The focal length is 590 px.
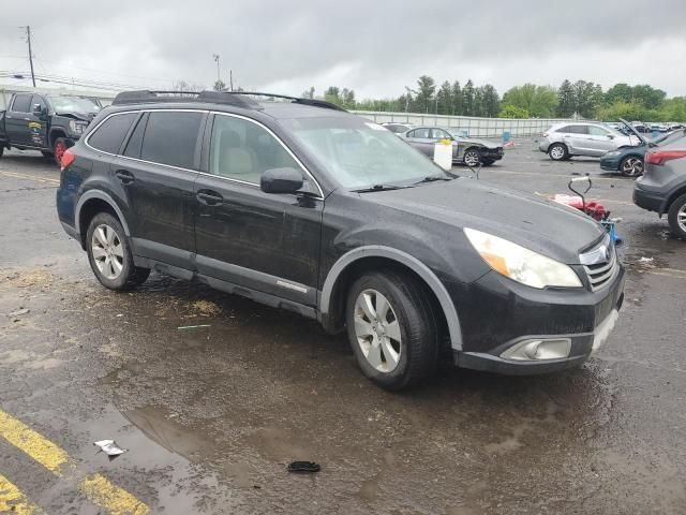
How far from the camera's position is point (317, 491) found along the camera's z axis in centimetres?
280

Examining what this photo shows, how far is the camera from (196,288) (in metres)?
5.86

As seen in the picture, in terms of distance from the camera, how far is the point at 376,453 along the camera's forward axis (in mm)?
3113

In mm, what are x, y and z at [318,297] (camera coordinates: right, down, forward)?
(-161, 268, 3967)

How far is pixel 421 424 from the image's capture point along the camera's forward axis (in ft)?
11.1

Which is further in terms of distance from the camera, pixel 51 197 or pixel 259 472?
pixel 51 197

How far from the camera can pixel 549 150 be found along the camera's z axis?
25312mm

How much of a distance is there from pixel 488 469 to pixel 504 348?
65 centimetres

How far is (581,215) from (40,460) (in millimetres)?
3666

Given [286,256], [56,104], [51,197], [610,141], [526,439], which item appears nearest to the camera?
[526,439]

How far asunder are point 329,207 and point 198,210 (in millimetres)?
1261

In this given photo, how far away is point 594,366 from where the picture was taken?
4176 mm

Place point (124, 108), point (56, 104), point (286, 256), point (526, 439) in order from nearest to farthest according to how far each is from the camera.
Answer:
point (526, 439) → point (286, 256) → point (124, 108) → point (56, 104)

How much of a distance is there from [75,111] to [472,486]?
15.1 metres

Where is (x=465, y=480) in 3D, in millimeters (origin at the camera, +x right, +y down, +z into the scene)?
(600, 1088, 2906)

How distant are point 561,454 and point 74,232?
4.81 metres

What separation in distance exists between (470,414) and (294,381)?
1147 mm

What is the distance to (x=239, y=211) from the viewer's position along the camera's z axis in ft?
14.2

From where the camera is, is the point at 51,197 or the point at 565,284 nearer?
the point at 565,284

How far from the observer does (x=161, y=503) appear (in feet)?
8.83

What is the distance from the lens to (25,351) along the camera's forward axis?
4332 millimetres

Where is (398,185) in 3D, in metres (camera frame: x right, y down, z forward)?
(0.39, -0.52, 4.24)
